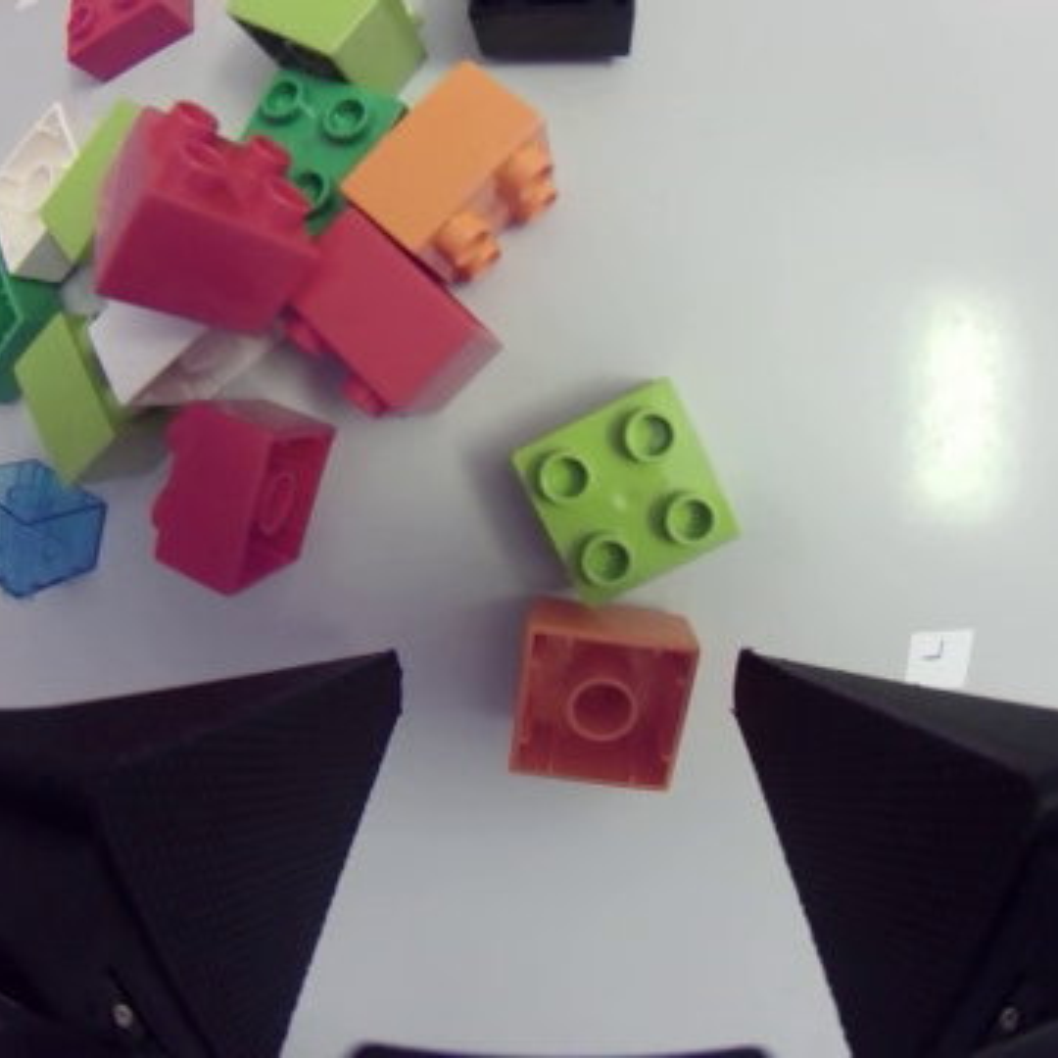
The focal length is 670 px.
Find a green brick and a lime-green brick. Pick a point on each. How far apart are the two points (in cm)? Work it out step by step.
Green brick: at (618, 474), depth ~ 11.6 cm
Lime-green brick: at (69, 210), depth ~ 9.9 cm
Difference in the image plane ~ 12.4 cm
Depth difference = 11.6 - 9.9 = 1.7 cm
Total distance = sqrt(difference in the image plane**2 + depth difference**2) = sqrt(12.4**2 + 1.7**2) = 12.5 cm
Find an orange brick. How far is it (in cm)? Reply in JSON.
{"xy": [456, 177], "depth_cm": 9.8}
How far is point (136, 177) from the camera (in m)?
0.072
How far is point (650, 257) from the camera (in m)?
0.129
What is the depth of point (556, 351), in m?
0.132
